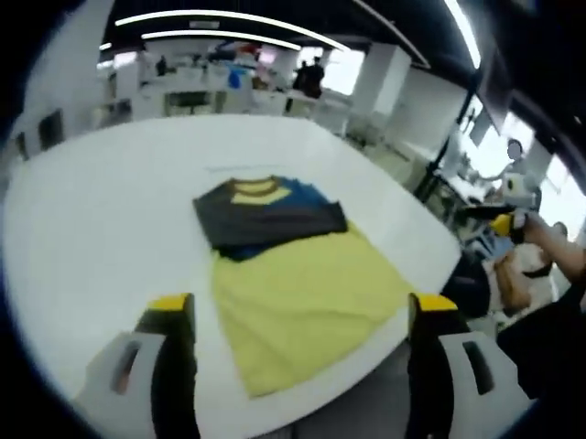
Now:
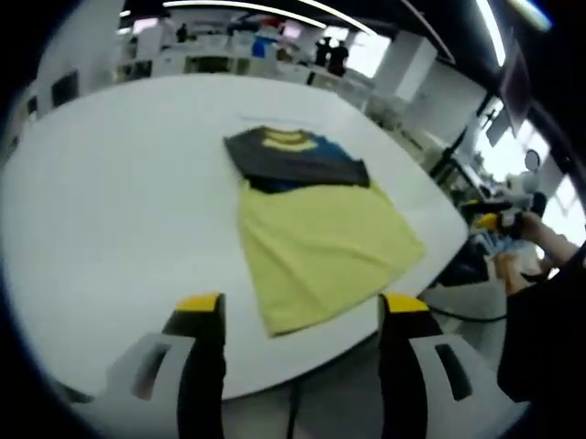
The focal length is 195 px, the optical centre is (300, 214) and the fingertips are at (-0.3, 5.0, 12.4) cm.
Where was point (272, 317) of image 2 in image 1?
[251, 382]
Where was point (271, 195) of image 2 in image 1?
[242, 262]
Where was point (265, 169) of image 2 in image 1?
[234, 235]
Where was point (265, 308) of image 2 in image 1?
[244, 375]
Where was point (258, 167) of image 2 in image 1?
[227, 234]
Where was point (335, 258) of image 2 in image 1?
[311, 321]
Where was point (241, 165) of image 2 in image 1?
[210, 233]
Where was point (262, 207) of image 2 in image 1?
[233, 278]
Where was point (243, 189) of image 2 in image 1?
[213, 259]
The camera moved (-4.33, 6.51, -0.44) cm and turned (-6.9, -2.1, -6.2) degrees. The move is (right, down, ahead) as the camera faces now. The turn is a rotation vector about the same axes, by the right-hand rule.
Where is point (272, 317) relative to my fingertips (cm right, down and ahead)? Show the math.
Same point in image 1: (251, 382)
Lens distortion: too large to triangulate
Estimated depth: about 20.1 cm
Right of the camera: about -3.2 cm
Down from the camera: about 12.0 cm
Offset = (right, down, depth) - fingertips = (-3.2, 12.0, 20.1) - (-0.3, 5.0, 12.4) = (-2.9, 7.0, 7.7) cm
Between the fingers? no
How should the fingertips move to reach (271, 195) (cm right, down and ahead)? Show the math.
Same point in image 1: (242, 262)
Lens distortion: too large to triangulate
Estimated depth: about 32.0 cm
Right of the camera = (x - centre x) * depth / focal length = (271 - 300) * 32.0 / 195 = -4.8 cm
Down from the camera = (y - centre y) * depth / focal length = (195 - 214) * 32.0 / 195 = -3.1 cm
Offset = (right, down, depth) - fingertips = (-4.8, -3.1, 32.0) - (-0.3, 5.0, 12.4) = (-4.5, -8.1, 19.6) cm
Between the fingers? no
